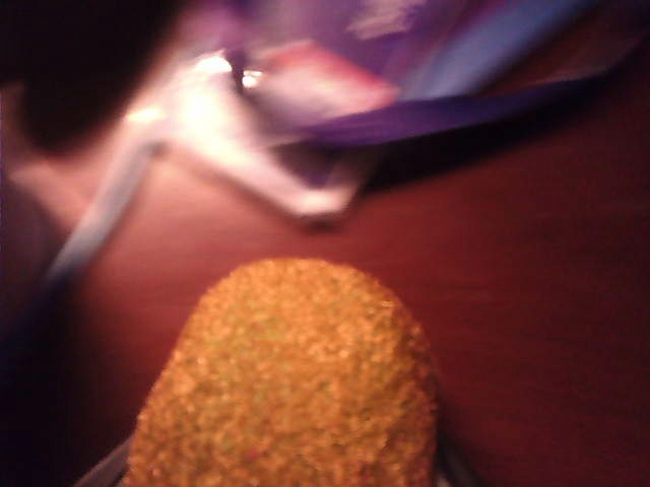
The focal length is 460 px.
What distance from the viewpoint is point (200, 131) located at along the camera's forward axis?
140mm

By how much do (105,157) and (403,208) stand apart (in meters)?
0.091

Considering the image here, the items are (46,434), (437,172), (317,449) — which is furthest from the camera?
(437,172)

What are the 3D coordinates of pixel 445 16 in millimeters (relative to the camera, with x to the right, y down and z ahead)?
(36, -74, 150)

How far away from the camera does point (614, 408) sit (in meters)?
0.136

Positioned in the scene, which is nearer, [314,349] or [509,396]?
[314,349]

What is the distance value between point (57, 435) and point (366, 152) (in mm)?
117

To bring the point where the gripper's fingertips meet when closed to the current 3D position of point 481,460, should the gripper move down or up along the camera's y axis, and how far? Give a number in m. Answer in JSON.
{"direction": "down", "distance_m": 0.022}

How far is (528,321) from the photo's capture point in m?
0.139

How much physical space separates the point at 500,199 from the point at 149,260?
0.109 meters

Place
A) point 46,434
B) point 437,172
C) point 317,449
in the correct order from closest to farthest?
point 317,449 < point 46,434 < point 437,172

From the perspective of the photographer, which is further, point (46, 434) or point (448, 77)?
point (448, 77)

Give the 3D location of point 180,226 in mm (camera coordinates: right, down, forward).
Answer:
(-45, -5, 136)

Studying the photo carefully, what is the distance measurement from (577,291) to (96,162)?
0.150 metres

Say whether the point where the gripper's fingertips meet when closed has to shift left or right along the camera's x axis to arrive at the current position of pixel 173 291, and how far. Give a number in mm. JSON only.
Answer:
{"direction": "left", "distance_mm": 37}

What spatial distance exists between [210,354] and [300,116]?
0.086 m

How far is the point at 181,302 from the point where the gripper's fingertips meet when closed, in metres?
0.055

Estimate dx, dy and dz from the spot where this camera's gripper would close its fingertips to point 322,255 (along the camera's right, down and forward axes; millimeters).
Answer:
(6, -35, 43)

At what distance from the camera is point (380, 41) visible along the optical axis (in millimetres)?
146

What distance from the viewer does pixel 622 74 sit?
16.0 cm

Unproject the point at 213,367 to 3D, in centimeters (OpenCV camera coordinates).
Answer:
(-2.0, 2.1, 7.9)

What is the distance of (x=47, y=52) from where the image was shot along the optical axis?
0.456 feet

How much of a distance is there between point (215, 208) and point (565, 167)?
4.43 inches

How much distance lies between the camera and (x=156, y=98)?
0.464 feet

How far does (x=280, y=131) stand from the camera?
14.2 cm

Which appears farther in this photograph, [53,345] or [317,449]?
[53,345]

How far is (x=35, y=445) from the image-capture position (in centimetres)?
12.0
